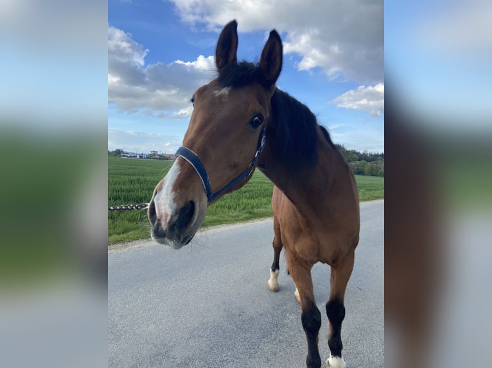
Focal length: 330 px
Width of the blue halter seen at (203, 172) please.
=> It's about 21.0cm across.
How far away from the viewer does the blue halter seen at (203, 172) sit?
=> I'd say 110.7cm.
